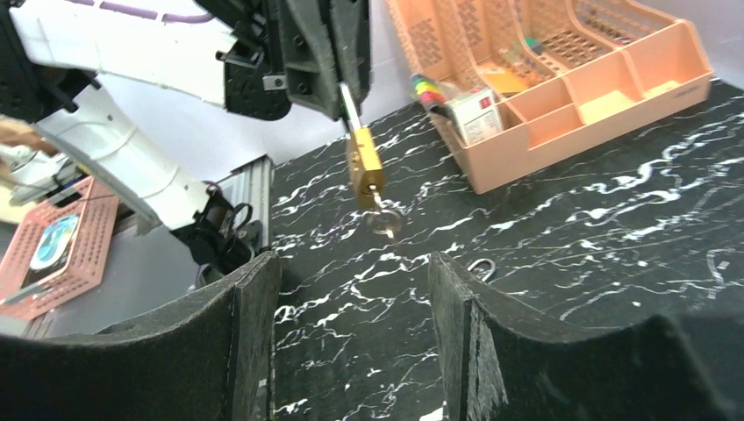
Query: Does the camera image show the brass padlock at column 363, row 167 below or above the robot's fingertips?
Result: above
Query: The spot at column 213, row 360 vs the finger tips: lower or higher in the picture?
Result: lower
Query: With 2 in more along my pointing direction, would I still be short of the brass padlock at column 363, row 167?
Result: no
